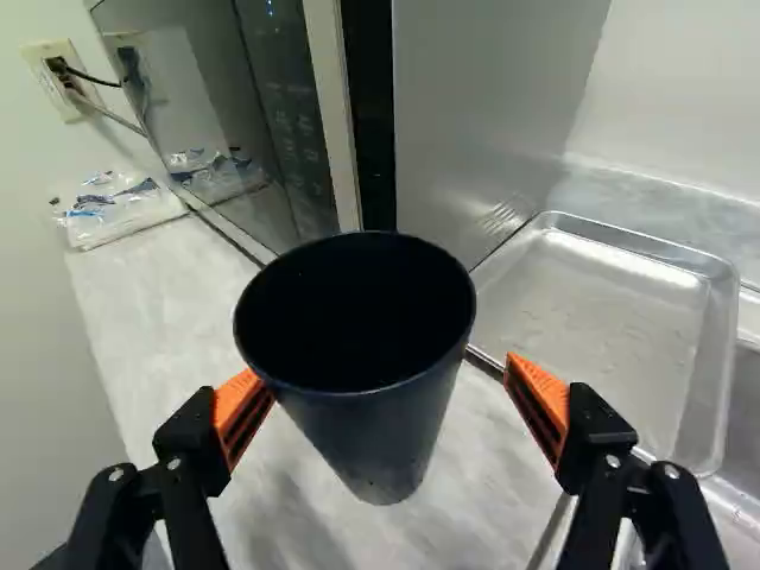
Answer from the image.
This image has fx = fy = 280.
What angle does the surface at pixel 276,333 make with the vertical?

4 degrees.

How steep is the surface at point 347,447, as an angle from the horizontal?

88 degrees.

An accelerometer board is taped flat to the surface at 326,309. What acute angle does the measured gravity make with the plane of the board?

8 degrees.

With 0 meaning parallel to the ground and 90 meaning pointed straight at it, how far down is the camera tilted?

41 degrees.

